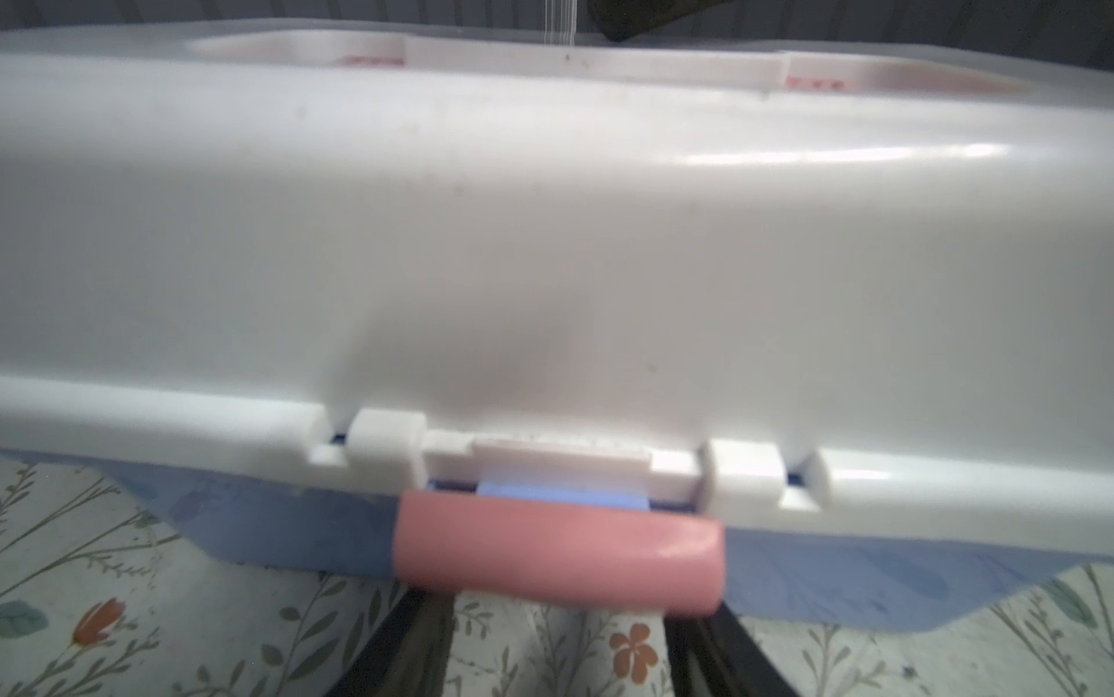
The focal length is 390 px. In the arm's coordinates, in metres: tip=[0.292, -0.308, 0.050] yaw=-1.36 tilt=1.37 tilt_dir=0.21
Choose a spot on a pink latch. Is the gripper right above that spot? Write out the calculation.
Pink latch: at (558, 559)
Where the gripper would land: (554, 575)
Offset right in the picture ≈ 0.001 m
Offset up in the picture ≈ -0.016 m, ignoring height (the point only appears above the landing spot because of the viewpoint)
Picture right, in the arm's axes = (cos(yaw), sin(yaw)) = (cos(-1.36), sin(-1.36)) = (0.209, -0.978)
Picture up, in the arm's axes = (-sin(yaw), cos(yaw)) = (0.978, 0.209)
Move = offset right × picture right + offset up × picture up = 0.001 × (0.209, -0.978) + (-0.016) × (0.978, 0.209) = (-0.015, -0.004) m
Goal = tip + move = (0.292, -0.308) + (-0.015, -0.004) = (0.277, -0.312) m
Distance to move = √((-0.015)² + (-0.004)²) = 0.016 m
Lined up (within 0.02 m)? 0.016 < 0.02, so yes
